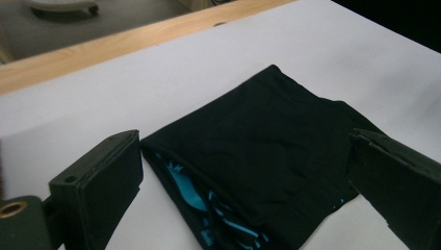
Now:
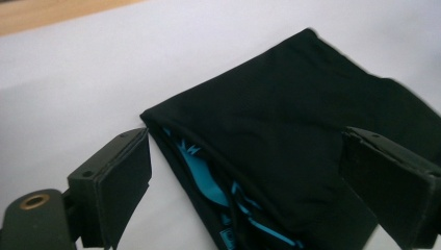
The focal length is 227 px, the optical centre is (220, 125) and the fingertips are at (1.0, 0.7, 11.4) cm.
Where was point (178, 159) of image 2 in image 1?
[167, 177]
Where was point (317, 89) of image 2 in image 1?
[279, 113]
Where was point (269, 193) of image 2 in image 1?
[238, 197]
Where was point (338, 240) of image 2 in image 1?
[291, 229]
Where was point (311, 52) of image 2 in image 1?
[275, 84]
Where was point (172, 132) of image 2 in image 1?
[161, 156]
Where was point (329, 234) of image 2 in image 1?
[284, 226]
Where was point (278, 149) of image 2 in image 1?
[246, 164]
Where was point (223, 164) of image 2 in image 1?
[201, 177]
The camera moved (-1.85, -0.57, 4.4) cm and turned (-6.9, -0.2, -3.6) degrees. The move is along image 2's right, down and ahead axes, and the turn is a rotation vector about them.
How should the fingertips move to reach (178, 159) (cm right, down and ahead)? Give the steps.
Match in image 1: (167, 177)
Lens distortion: small
With the camera's turn undone = (167, 177) rotated by (6.9, 0.2, 3.6) degrees = (167, 146)
Shift in y = 146 - 159 = -13 px
Pixels from centre = 146 - 125 = 21 px
Depth = (focal length * move down - pixels from centre * move ahead) / shift = (227 * (-0.57) - 21 * 4.4) / (-13) = (-129.39 - 92.4) / (-13) = -221.79 / (-13) = 17.1 cm
Right of the camera = (x - centre x) * depth / focal length = (178 - 220) * 17.1 / 227 = -3.2 cm
Down from the camera = (y - centre y) * depth / focal length = (159 - 125) * 17.1 / 227 = 2.6 cm
From the fingertips = (right, down, depth) - fingertips = (-3.2, 2.6, 17.1) - (1.0, 0.7, 11.4) = (-4.2, 1.9, 5.7) cm
Between the fingers? no
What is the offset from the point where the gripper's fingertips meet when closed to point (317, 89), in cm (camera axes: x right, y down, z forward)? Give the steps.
Match in image 1: (279, 113)
Lens distortion: small
With the camera's turn undone = (279, 113) rotated by (6.9, 0.2, 3.6) degrees = (282, 89)
Shift in x = 282 - 317 = -35 px
Pixels from centre = 282 - 220 = 62 px
Depth = (focal length * move right - pixels from centre * move ahead) / shift = (227 * (-1.85) - 62 * 4.4) / (-35) = (-419.95 - 272.8) / (-35) = -692.75 / (-35) = 19.8 cm
Right of the camera = (x - centre x) * depth / focal length = (317 - 220) * 19.8 / 227 = 8.5 cm
Down from the camera = (y - centre y) * depth / focal length = (89 - 125) * 19.8 / 227 = -3.1 cm
From the fingertips = (right, down, depth) - fingertips = (8.5, -3.1, 19.8) - (1.0, 0.7, 11.4) = (7.5, -3.8, 8.4) cm
Between the fingers? no
